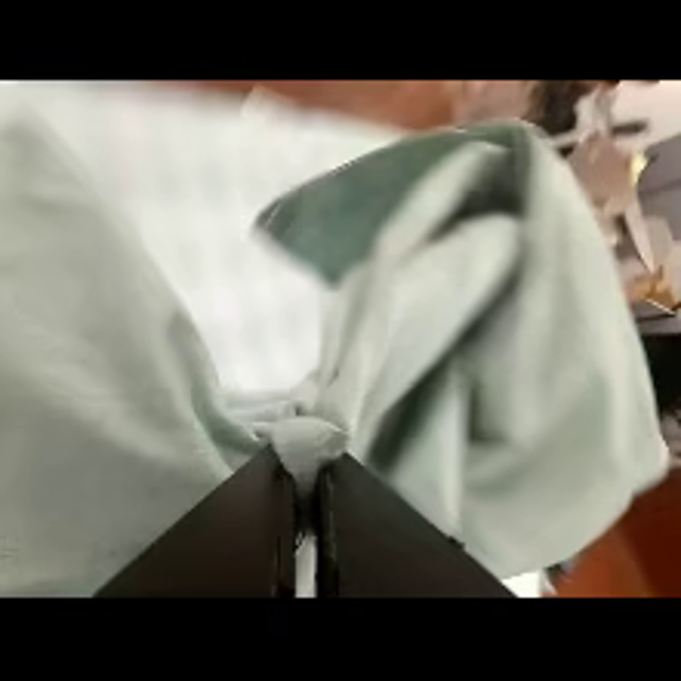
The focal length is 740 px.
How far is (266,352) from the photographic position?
2.515 feet

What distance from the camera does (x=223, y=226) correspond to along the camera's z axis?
75.5 cm

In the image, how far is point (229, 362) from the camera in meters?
0.721

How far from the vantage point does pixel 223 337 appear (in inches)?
28.41
